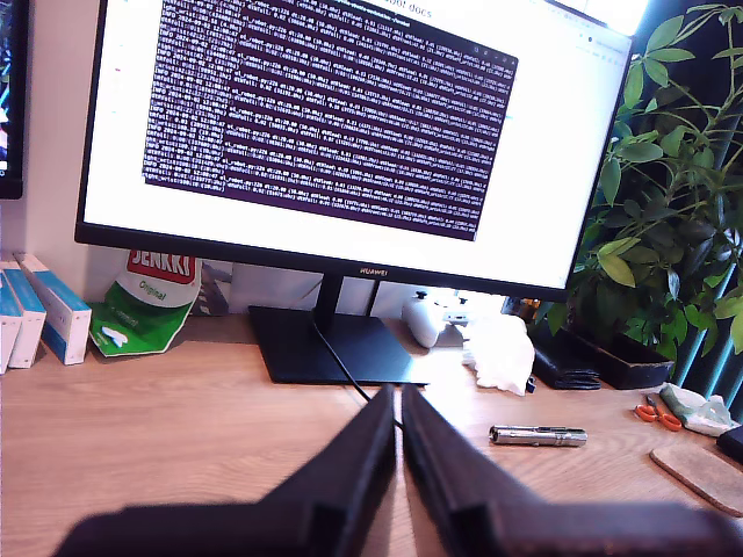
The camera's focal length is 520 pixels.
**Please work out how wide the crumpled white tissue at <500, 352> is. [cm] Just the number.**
9.0

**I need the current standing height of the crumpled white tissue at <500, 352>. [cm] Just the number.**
6.2

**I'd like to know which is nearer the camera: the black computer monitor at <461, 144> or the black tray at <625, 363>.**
black computer monitor

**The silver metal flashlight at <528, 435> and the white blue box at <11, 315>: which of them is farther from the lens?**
silver metal flashlight

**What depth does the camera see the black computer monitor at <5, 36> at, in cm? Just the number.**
43.2

